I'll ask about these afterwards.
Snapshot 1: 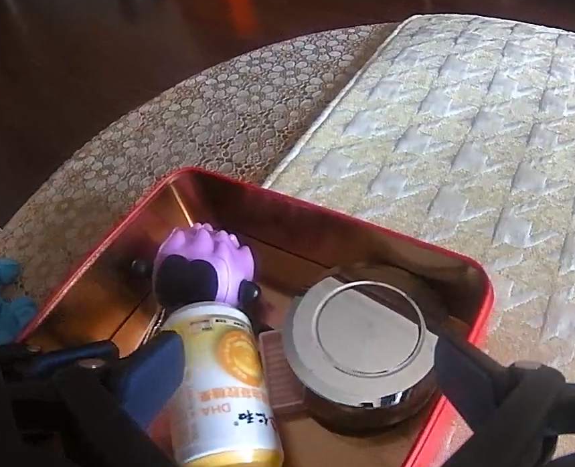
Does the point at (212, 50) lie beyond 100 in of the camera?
No.
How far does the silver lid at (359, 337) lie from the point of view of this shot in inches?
Around 8.4 in.
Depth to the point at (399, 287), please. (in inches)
Around 9.0 in.
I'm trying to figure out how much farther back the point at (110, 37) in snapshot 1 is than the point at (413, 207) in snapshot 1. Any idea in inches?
Around 63.7 in.
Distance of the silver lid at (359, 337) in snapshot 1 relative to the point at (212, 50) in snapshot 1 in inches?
Around 61.6 in.
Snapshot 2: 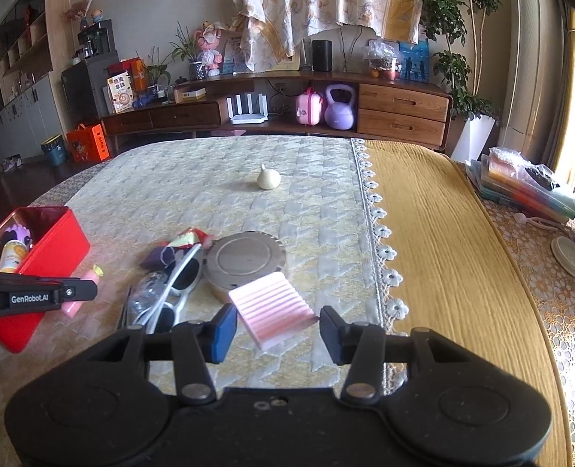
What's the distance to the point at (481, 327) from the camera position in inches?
Around 7.7 in.
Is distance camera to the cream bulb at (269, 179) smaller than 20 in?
Yes.
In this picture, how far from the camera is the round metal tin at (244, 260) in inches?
Around 9.4 in.
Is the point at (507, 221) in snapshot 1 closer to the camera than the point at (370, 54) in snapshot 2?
Yes.
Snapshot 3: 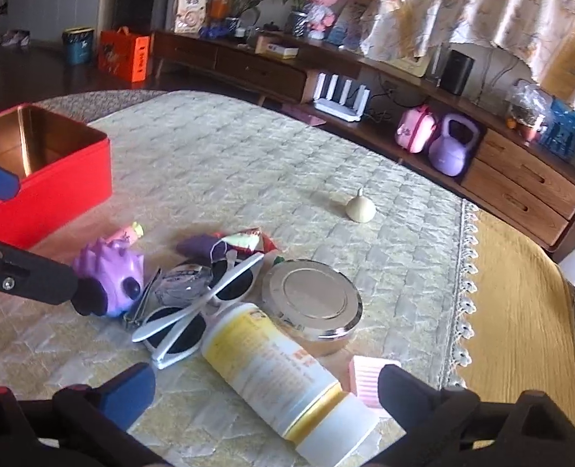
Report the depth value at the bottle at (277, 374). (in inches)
Around 7.1 in.
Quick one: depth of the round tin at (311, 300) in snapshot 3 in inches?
Around 10.0 in.
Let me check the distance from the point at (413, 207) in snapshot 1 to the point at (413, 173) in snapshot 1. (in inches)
Around 1.2 in.
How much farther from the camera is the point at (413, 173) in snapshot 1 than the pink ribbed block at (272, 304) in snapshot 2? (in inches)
7.1 in.
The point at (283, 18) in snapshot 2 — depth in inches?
Around 51.5 in.
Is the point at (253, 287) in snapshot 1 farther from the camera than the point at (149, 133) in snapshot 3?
No.
